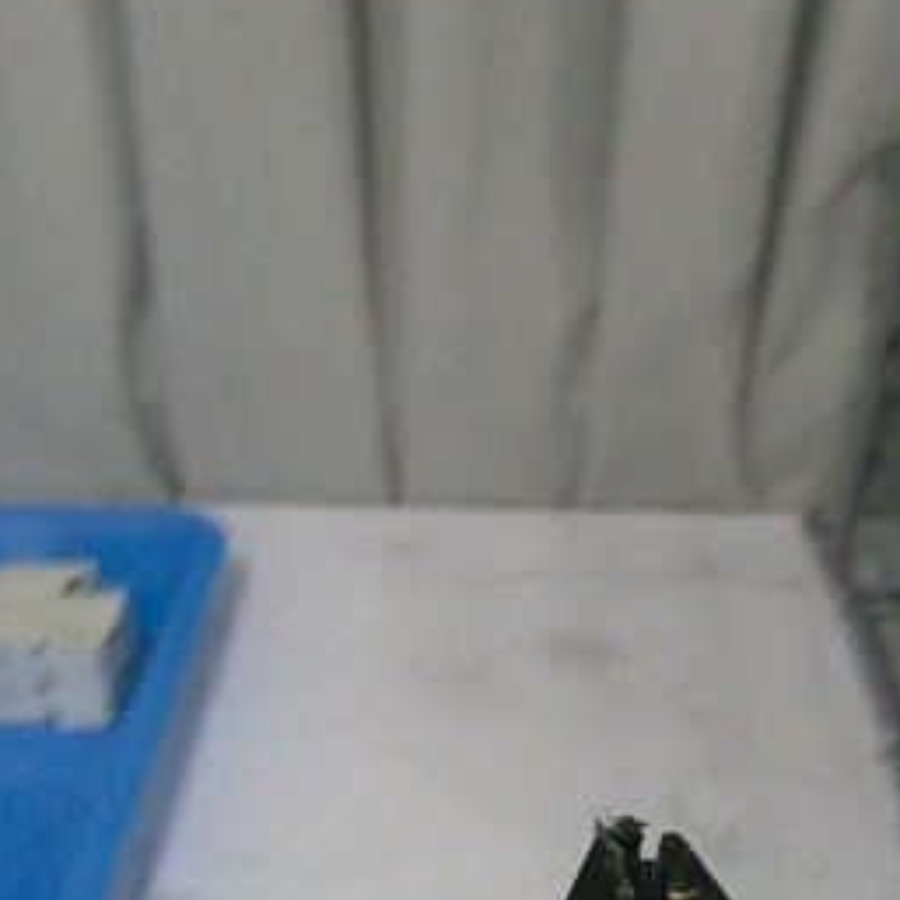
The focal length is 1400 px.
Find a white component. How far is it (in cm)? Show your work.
Pixel: (22, 653)
Edge pixels: (11, 564), (19, 721)
Apparent size = sqrt((19 - 11)^2 + (721 - 564)^2) = 157 px
Actual size: about 6.4 cm
Distance = focal length * actual size / apparent size = 1400 * 6.4 / 157 = 57.1 cm
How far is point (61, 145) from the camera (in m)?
0.582
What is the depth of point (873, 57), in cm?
55.9
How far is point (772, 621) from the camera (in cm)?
60.9
